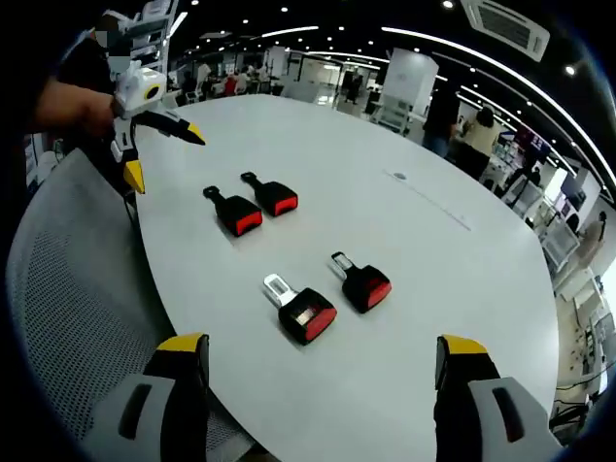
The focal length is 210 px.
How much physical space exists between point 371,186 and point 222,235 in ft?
1.147

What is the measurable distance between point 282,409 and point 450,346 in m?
0.170

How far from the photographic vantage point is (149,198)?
334 mm

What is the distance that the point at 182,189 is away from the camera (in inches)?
14.42

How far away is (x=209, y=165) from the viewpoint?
0.448m

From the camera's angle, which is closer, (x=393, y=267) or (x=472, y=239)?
(x=393, y=267)

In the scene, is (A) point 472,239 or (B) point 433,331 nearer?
(B) point 433,331

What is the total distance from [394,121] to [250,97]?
103.58 inches

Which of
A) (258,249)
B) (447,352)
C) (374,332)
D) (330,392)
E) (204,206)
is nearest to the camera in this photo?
(447,352)

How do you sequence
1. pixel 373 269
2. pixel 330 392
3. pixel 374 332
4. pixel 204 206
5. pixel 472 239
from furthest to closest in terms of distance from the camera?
1. pixel 472 239
2. pixel 204 206
3. pixel 373 269
4. pixel 374 332
5. pixel 330 392

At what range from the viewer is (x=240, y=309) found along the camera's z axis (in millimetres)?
220

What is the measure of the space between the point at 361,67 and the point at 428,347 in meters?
6.061

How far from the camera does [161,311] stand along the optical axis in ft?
0.657

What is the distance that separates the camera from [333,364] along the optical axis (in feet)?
0.615

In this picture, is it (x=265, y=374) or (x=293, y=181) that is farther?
(x=293, y=181)

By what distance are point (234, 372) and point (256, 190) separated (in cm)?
28.8

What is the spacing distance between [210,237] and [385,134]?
982mm

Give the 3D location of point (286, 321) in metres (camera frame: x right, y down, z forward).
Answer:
(-0.023, 0.095, 0.200)

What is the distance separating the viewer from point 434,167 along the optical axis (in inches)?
28.42

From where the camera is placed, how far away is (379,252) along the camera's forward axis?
1.040 feet

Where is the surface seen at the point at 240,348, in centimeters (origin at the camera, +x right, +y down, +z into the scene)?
(-7.3, 12.5, 18.6)

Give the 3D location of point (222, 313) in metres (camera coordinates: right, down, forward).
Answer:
(-0.101, 0.095, 0.212)

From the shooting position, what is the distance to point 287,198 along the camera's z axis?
33.7 cm
